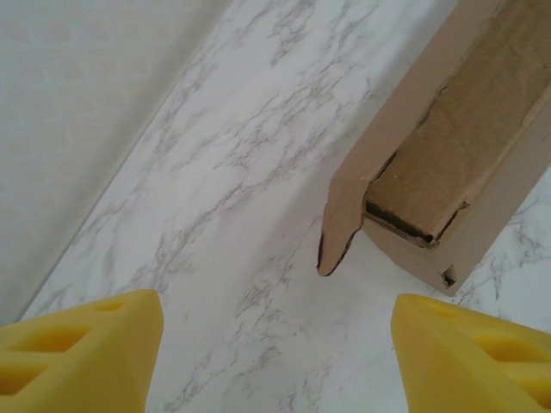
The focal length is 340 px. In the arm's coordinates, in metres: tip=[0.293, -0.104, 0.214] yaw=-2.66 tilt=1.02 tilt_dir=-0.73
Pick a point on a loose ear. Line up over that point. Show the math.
Loose ear: pixel (340, 233)
Spot straight below the gripper: (407, 336)
Offset right in the picture ≈ 0.010 m (as if seen from straight overhead; perspective puts the point's pixel left of the landing spot)
Offset up in the picture ≈ 0.030 m
Picture right, in the arm's axes = (cos(yaw), sin(yaw)) = (cos(-2.66), sin(-2.66)) = (-0.886, -0.463)
Picture up, in the arm's axes = (-sin(yaw), cos(yaw)) = (0.463, -0.886)
Move = offset right × picture right + offset up × picture up = 0.010 × (-0.886, -0.463) + 0.030 × (0.463, -0.886) = (0.005, -0.031) m
Goal = tip + move = (0.293, -0.104) + (0.005, -0.031) = (0.298, -0.135) m
Length of the move = √(0.005² + (-0.031)²) = 0.031 m
Lined up already (within 0.02 m)? 0.031 ≥ 0.02, so no
